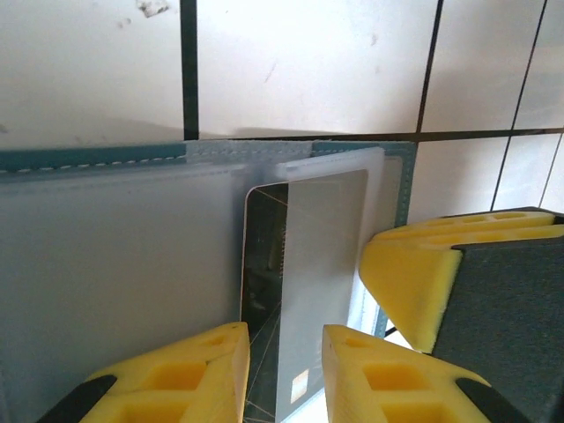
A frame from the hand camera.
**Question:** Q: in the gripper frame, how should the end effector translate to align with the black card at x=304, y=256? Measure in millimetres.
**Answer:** Right by 6 millimeters; up by 8 millimeters

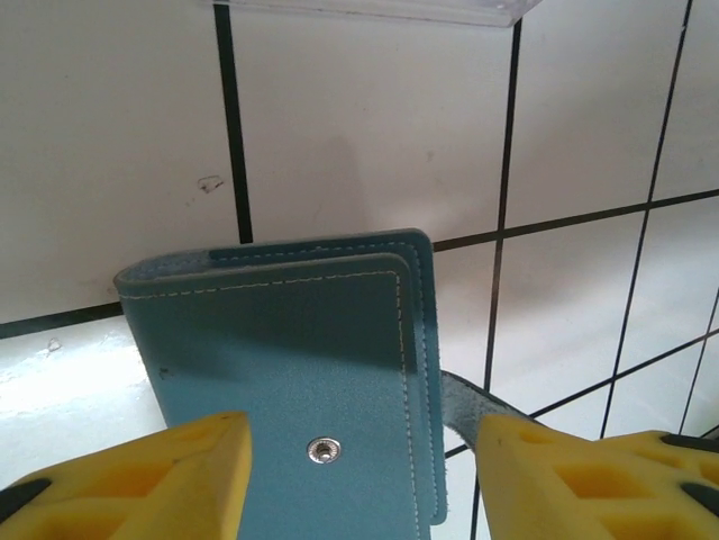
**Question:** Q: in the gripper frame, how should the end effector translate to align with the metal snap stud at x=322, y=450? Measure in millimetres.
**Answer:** Left by 11 millimeters; down by 21 millimeters

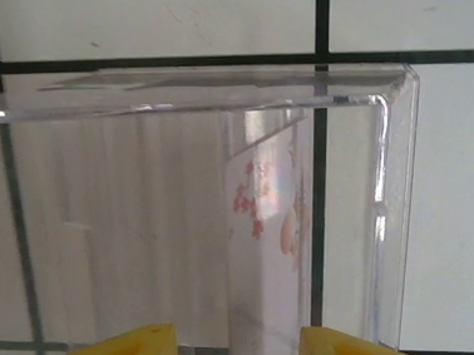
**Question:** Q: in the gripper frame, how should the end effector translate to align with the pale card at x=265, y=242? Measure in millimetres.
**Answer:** Right by 7 millimeters; up by 4 millimeters

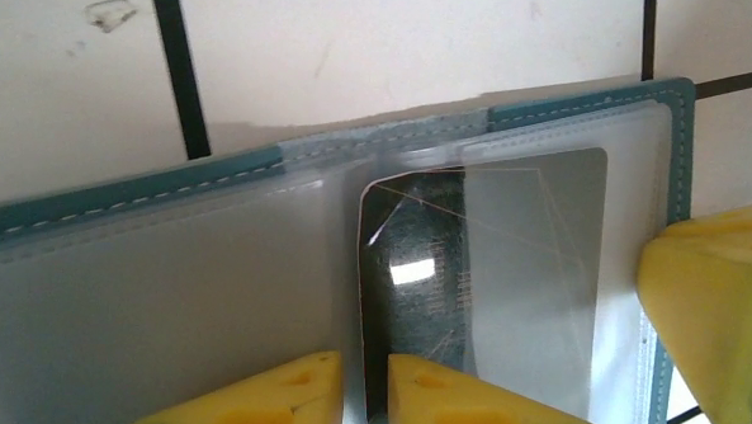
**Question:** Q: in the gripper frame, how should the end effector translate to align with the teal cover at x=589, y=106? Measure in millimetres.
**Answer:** Right by 48 millimeters; up by 42 millimeters

